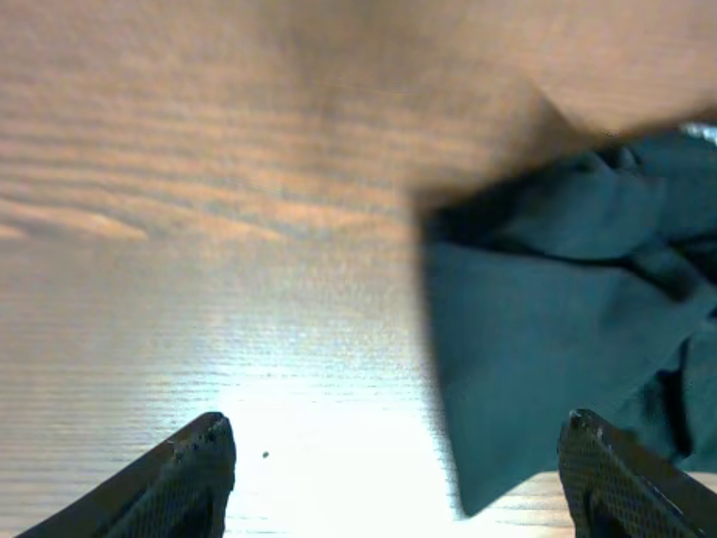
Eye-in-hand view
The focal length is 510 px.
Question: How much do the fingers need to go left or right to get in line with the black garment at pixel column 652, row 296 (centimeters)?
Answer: 15.2 cm to the right

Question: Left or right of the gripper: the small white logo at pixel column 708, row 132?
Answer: right

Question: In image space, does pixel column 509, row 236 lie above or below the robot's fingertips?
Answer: above

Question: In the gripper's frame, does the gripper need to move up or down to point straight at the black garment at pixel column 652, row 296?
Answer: down

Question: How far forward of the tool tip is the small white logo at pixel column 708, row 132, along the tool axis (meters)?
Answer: 0.244 m

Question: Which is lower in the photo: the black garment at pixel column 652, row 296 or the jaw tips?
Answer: the jaw tips

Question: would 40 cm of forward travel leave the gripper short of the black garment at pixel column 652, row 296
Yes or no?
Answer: no

